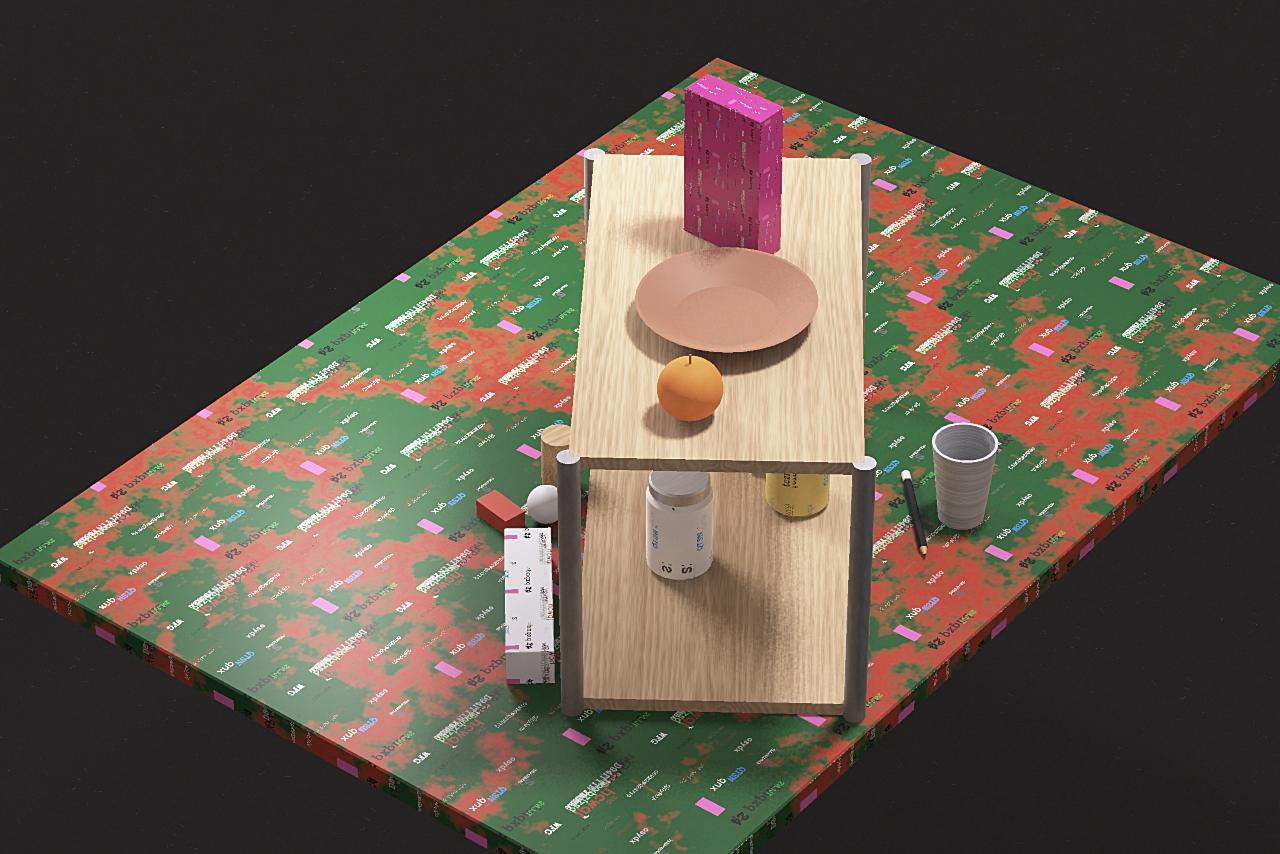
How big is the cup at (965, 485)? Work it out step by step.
Physical size ≈ 10.8 cm
Endpoints: (965, 423), (965, 529)
Size in the image = 529 - 423 = 106 px
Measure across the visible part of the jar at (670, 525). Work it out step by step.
Physical size ≈ 6.5 cm
Endpoints: (646, 525), (712, 525)
Size in the image = 712 - 646 = 66 px
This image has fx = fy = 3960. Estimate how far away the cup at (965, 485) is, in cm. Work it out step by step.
Depth = focal length · physical size / size in the image = 3960 · 10.8 / 106 = 403.5 cm
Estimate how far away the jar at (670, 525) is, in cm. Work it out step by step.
Depth = focal length · physical size / size in the image = 3960 · 6.5 / 66 = 390.0 cm
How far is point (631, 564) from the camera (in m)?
3.967
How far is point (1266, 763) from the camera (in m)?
5.118
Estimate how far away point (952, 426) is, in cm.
401.9
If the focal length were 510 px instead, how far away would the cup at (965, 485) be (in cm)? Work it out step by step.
Depth = focal length · physical size / size in the image = 510 · 10.8 / 106 = 52.0 cm
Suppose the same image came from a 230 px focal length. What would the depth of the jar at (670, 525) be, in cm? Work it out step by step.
Depth = focal length · physical size / size in the image = 230 · 6.5 / 66 = 22.7 cm
